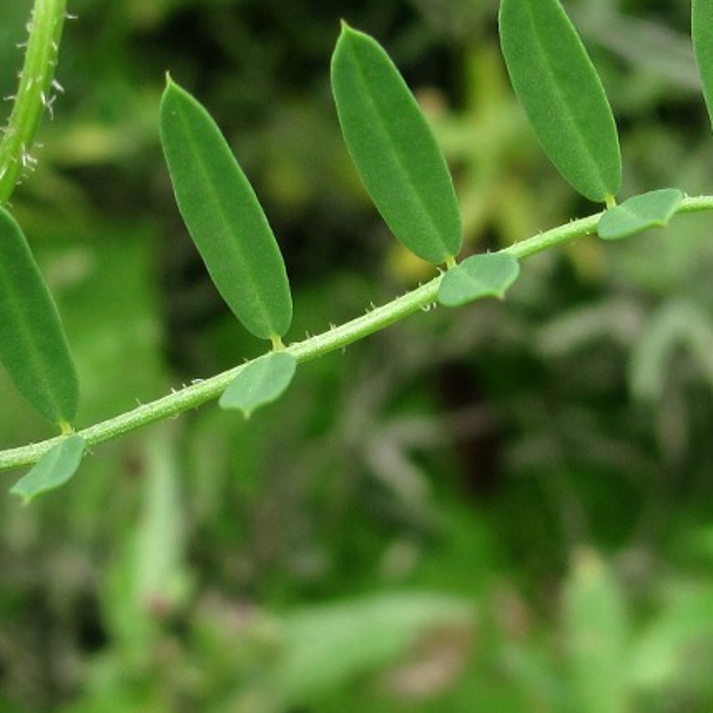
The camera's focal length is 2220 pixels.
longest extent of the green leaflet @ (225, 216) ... 0.017 m
